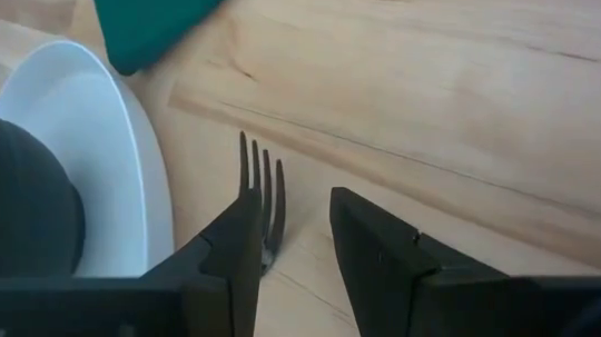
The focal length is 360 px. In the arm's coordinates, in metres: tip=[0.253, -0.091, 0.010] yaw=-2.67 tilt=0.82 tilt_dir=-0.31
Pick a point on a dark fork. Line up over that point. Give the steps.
Dark fork: pixel (273, 208)
Going straight down, the gripper lands at: (336, 200)
Error right in the picture ≈ -0.026 m
Error up in the picture ≈ -0.002 m
Picture right, in the arm's axes = (cos(yaw), sin(yaw)) = (cos(-2.67), sin(-2.67)) = (-0.891, -0.454)
Picture up, in the arm's axes = (-sin(yaw), cos(yaw)) = (0.454, -0.891)
Move = error right × picture right + error up × picture up = -0.026 × (-0.891, -0.454) + (-0.002) × (0.454, -0.891) = (0.022, 0.014) m
Target = tip + move = (0.253, -0.091) + (0.022, 0.014) = (0.275, -0.077) m
Length of the move = √(0.022² + 0.014²) = 0.026 m
Lined up already (within 0.02 m)? 0.026 ≥ 0.02, so no
